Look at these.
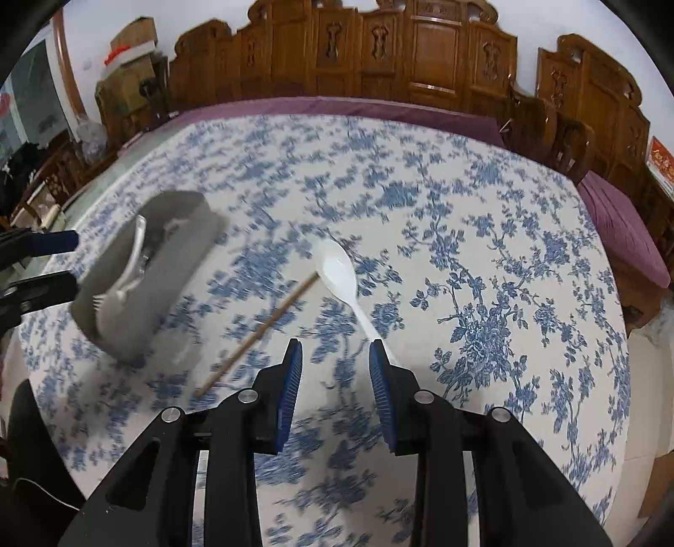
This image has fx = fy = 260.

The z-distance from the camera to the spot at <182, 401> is 7.2 inches.
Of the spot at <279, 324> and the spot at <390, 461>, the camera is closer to the spot at <390, 461>.
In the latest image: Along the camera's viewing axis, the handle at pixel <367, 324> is 8.5 inches out.
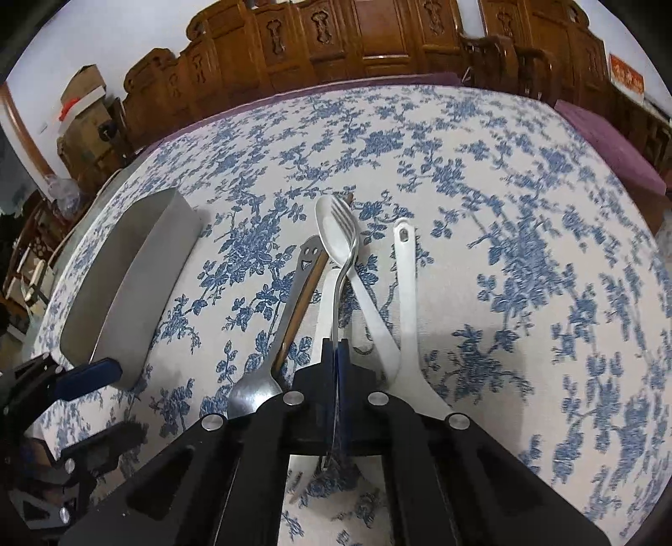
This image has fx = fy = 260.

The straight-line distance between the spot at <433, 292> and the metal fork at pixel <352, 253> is 2.4 inches.
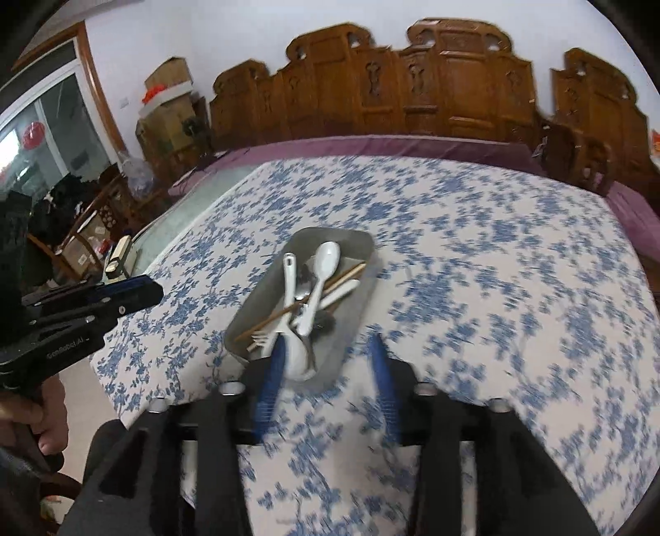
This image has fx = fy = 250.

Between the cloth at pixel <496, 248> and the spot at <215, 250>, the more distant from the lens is the spot at <215, 250>.
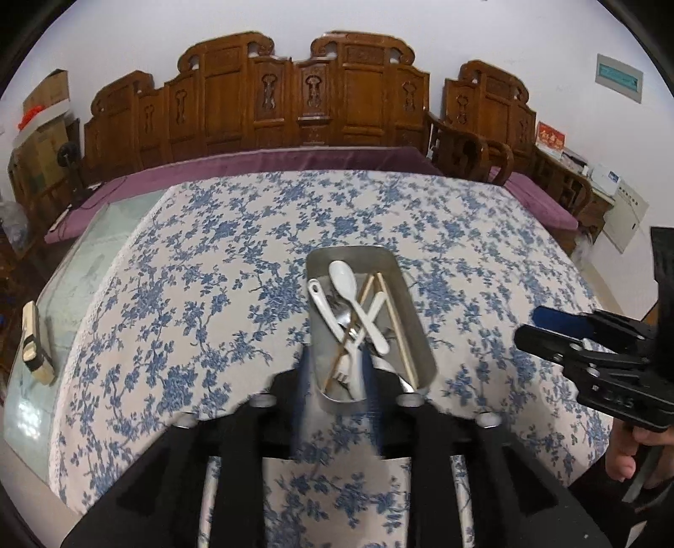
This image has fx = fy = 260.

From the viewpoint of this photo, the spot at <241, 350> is 11.8 inches away.
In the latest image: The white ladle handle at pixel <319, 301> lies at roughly 12.6 inches from the camera.
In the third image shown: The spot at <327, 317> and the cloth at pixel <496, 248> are 10.8 inches apart.
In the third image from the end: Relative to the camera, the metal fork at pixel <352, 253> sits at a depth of 6.9 inches.
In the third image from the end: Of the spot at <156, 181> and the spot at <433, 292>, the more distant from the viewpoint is the spot at <156, 181>.
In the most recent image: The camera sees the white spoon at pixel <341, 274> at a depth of 14.0 inches.
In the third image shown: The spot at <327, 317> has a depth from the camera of 11.7 inches.
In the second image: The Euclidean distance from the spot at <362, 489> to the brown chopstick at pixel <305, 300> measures 5.0 inches.
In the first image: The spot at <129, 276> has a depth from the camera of 9.8 inches.
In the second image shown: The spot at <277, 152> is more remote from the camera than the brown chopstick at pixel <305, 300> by 5.4 inches.
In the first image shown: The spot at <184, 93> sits 47.6 inches from the camera.
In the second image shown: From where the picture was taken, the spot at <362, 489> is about 4.2 inches away.
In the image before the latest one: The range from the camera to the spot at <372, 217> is 17.3 inches.
